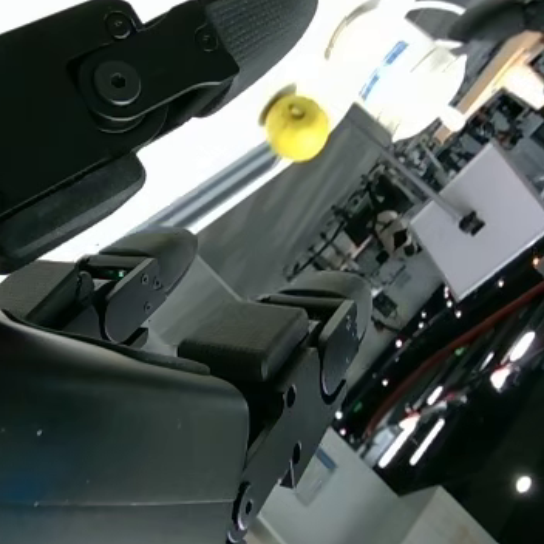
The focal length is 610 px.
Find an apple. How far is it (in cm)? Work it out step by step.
Pixel: (297, 124)
Edge pixels: (272, 150), (318, 104)
Apparent size = sqrt((318 - 272)**2 + (150 - 104)**2) = 65 px
True size ~ 5.5 cm
Distance = focal length * true size / apparent size = 610 * 5.5 / 65 = 51.6 cm
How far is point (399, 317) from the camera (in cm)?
568.6
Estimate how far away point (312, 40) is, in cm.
53.5
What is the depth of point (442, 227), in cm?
168.0
